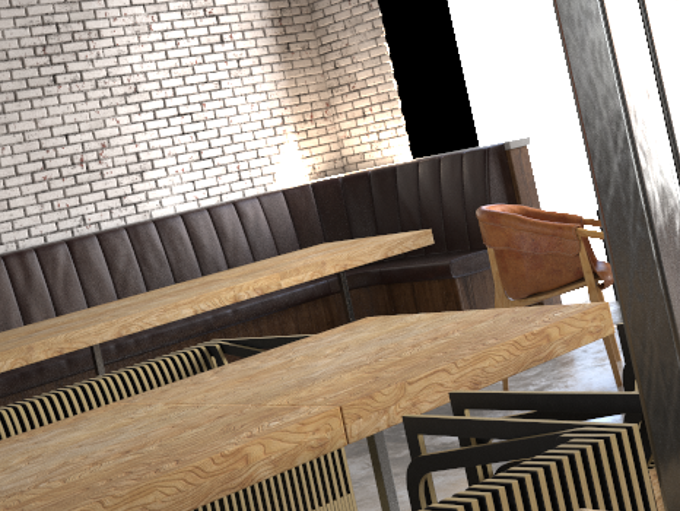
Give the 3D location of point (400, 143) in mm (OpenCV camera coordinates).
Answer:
(453, -836, 9664)

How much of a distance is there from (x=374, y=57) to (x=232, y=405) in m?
6.69

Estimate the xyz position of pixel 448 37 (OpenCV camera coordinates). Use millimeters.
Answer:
(848, -1697, 9977)

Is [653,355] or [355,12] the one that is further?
[355,12]

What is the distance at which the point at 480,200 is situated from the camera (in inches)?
334

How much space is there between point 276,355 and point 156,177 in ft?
17.4

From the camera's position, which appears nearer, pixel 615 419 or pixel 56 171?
pixel 615 419

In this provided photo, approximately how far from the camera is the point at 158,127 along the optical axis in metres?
9.09

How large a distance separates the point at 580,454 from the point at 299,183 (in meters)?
7.69

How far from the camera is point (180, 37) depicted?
9.27m

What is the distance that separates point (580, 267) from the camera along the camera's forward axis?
6.02 meters

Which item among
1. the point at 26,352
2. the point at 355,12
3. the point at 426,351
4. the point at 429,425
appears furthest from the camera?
the point at 355,12

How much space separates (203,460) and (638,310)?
1963 millimetres

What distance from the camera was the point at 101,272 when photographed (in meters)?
8.14

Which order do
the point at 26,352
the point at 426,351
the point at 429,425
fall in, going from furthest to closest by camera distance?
the point at 26,352, the point at 426,351, the point at 429,425

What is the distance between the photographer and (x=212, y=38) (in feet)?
31.0

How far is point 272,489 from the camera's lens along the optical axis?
427 centimetres

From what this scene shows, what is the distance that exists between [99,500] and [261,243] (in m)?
6.42

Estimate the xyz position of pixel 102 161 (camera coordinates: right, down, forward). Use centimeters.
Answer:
(-162, -64, 878)

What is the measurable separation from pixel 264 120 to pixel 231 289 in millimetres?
3248

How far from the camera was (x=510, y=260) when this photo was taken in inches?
242

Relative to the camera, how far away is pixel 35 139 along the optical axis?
8474 mm

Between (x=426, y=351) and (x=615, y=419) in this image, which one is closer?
(x=426, y=351)
